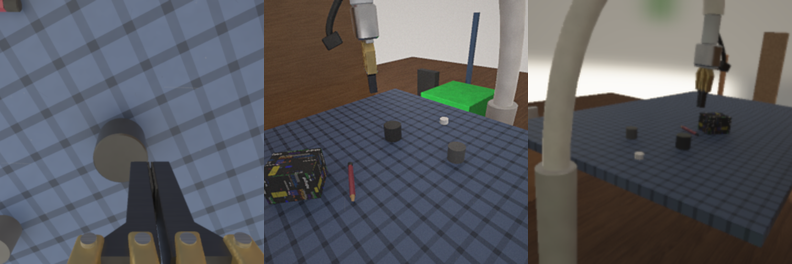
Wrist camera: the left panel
Measure the cylinder @ (119, 149) to the spot at pixel (11, 91), straight line. [centimeters] Return JSON. -> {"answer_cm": 11.7}
Give me the range from the camera to the cylinder @ (119, 149). [centimeters] Return JSON. -> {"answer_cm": 21.9}
Now find how far the spot at pixel (45, 64) is from the spot at pixel (126, 58). [centimeters] Return JSON. -> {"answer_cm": 7.3}
So how far away from us is the spot at pixel (36, 76) in this picture (centimeters)? Return JSON. -> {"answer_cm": 23.7}
which is deeper the spot at pixel (39, 209) or the spot at pixel (126, 58)
Return JSON. -> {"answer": "spot at pixel (39, 209)"}
I'd like the distance from the camera to the spot at pixel (45, 64). [centimeters] Return JSON. -> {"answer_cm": 23.3}
Find the distance between the spot at pixel (11, 91) and the camera. [centimeters] Return JSON. -> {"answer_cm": 24.2}
